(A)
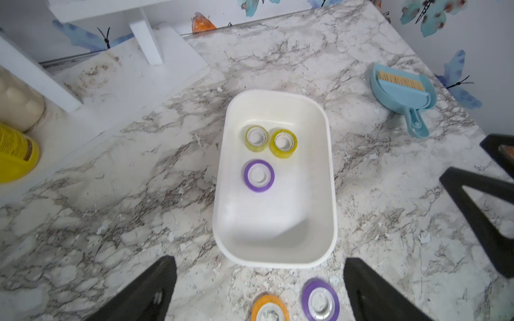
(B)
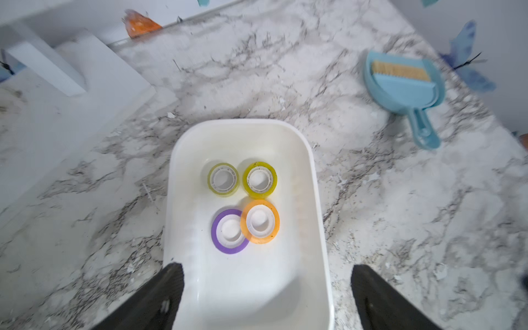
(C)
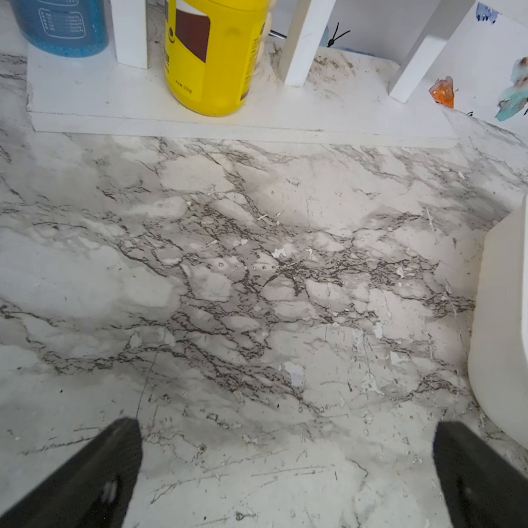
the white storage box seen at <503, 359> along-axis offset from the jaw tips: 4 inches
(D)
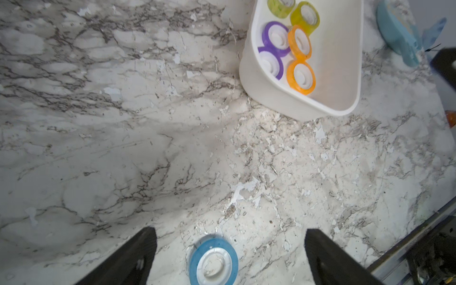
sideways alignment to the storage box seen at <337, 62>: Right by 6 inches
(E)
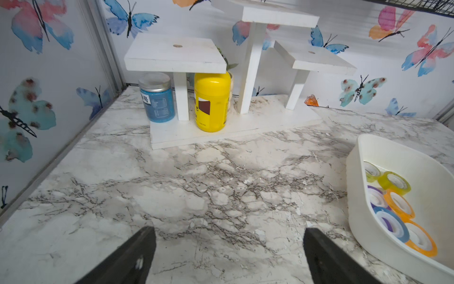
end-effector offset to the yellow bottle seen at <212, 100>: Left by 1 inch, then up by 1 inch, then forward by 10 inches
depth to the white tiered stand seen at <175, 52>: 10 inches
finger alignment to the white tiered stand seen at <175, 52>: Left by 3 inches, then up by 4 inches
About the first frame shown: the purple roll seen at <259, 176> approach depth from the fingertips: 8 inches
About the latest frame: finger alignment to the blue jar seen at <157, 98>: Left by 6 inches, then up by 1 inch
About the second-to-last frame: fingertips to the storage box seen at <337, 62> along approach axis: 8 inches
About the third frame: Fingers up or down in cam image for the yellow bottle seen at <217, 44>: Up
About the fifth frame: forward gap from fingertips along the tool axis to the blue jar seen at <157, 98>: 10 inches
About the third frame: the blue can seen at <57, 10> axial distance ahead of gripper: 8 inches
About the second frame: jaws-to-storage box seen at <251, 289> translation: Left by 1 inch, then down by 6 inches, then forward by 3 inches
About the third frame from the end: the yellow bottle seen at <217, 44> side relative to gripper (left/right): Left
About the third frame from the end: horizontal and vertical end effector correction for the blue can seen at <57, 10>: Left by 6 inches, then up by 5 inches
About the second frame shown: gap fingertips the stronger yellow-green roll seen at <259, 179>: 7 inches
